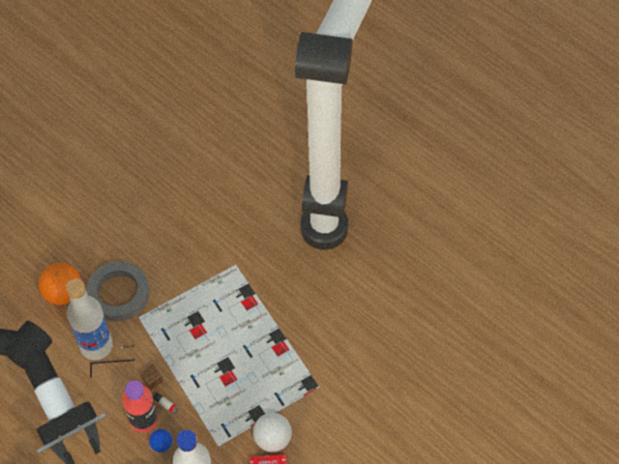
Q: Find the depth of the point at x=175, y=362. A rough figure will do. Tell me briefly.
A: From the lens, the point at x=175, y=362 is about 216 centimetres away.
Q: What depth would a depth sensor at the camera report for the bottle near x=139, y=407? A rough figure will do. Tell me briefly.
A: The bottle near x=139, y=407 has a depth from the camera of 200 centimetres.
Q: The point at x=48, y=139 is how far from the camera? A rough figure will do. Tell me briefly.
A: Relative to the camera, the point at x=48, y=139 sits at a depth of 240 centimetres.
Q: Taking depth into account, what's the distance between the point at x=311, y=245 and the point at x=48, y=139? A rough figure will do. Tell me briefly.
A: Between the point at x=311, y=245 and the point at x=48, y=139, the distance is 59 centimetres.
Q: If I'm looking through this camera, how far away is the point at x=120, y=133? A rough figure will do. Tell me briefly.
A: In camera coordinates, the point at x=120, y=133 has a depth of 241 centimetres.
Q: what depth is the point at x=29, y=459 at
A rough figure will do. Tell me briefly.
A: The distance from the camera to the point at x=29, y=459 is 206 centimetres.
